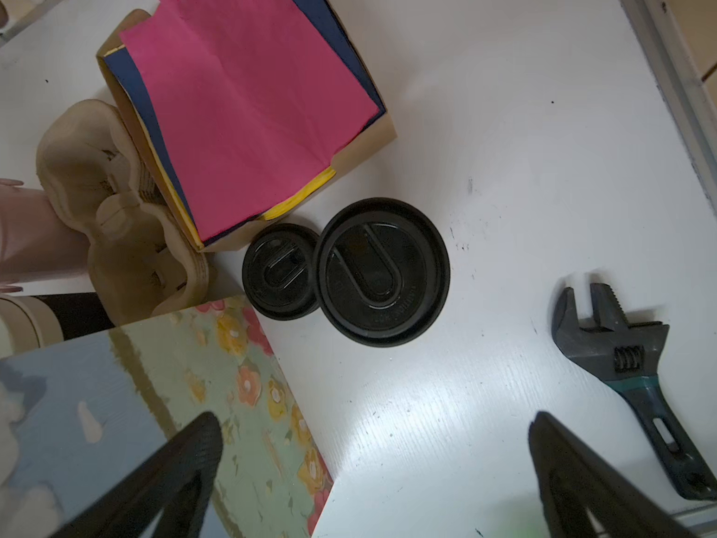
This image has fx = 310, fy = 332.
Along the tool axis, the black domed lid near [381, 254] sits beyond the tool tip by 0.107 m.
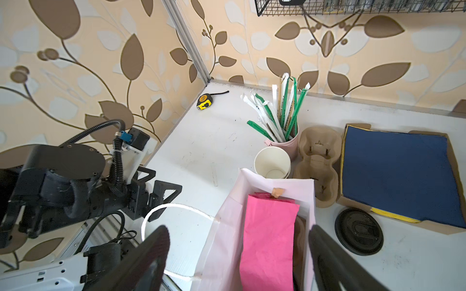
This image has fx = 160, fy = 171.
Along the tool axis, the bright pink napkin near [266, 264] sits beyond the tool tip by 0.093 m.
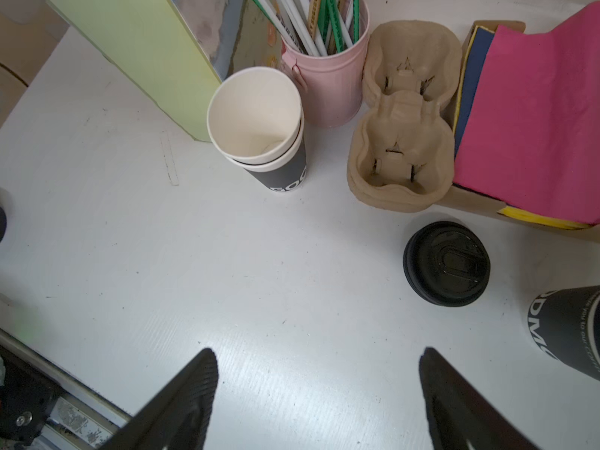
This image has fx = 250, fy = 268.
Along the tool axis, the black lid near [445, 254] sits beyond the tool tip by 0.173 m.
